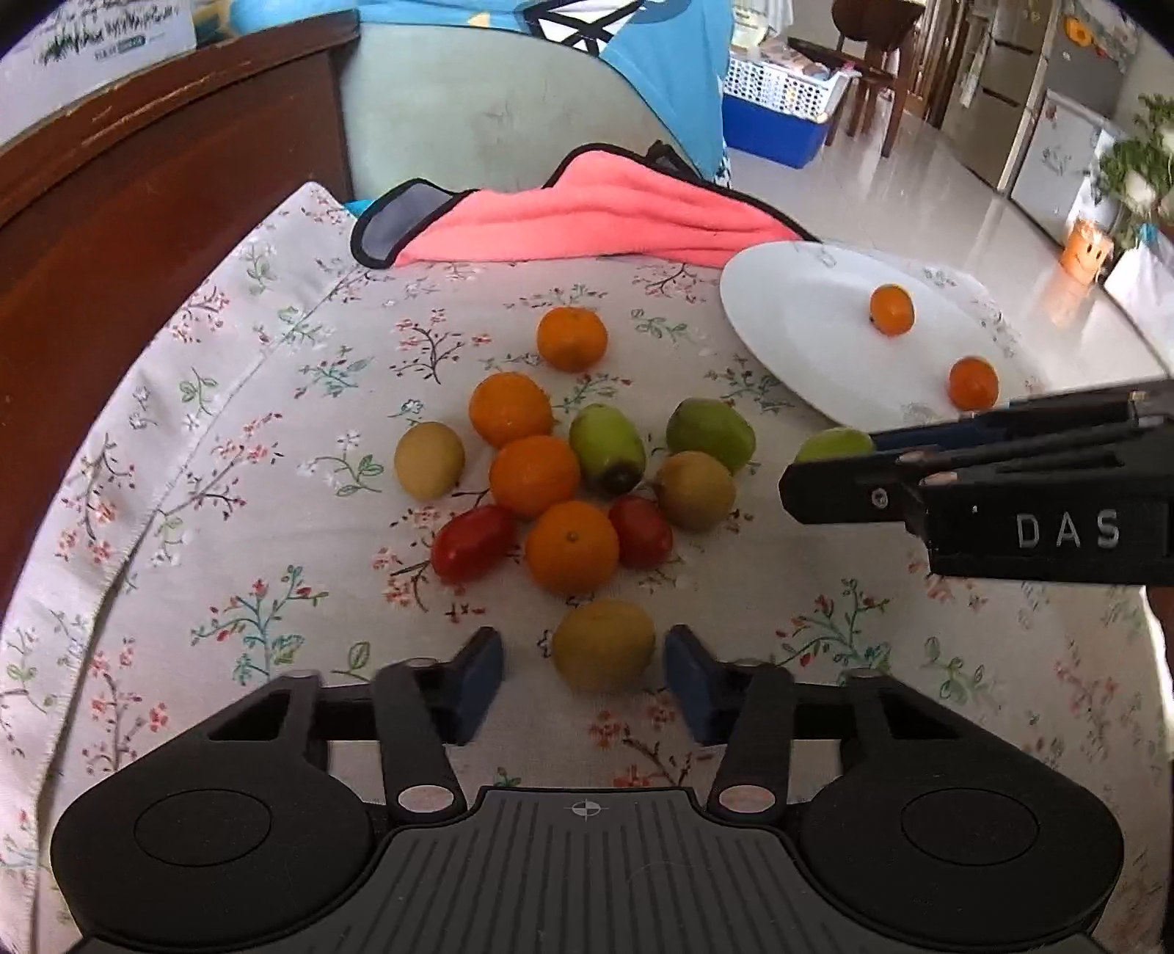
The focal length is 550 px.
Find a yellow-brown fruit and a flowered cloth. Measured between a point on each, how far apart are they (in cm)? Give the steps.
Yellow-brown fruit: pixel (602, 644), depth ≈ 15.2 cm
Flowered cloth: pixel (308, 412), depth ≈ 22.7 cm
Offset across the image ≈ 15.7 cm
Depth offset = 22.7 - 15.2 = 7.5 cm
Total distance = sqrt(offset across the image^2 + depth offset^2) = sqrt(15.7^2 + 7.5^2) = 17.4 cm
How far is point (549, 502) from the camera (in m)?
0.184
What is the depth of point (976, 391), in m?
0.240
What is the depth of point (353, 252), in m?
0.321
